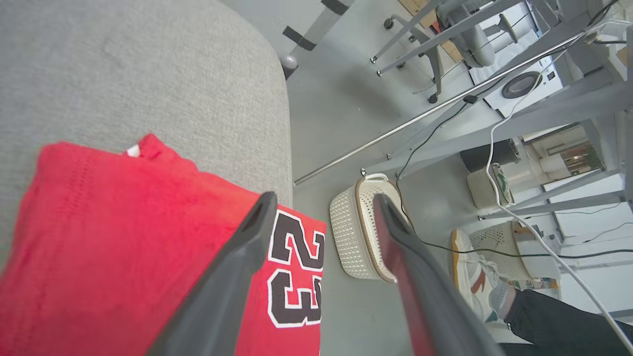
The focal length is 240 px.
Input: I wonder if the spot at pixel 194,330 is further away from the camera than the basket at 359,232.
Output: Nope
Input: I wonder if the spot at pixel 273,262 is further away from the camera than the spot at pixel 103,342.
Output: Yep
Input: I wonder if the spot at pixel 105,253 is further away from the camera than the spot at pixel 287,283.
Output: Nope
Input: I wonder if the spot at pixel 50,321 is further away from the camera than the spot at pixel 298,241.
Output: Nope
Input: Could you tell me how far apart the basket at 359,232 and the spot at pixel 273,262 really are? In cm, please. Just the number.
Output: 60.8
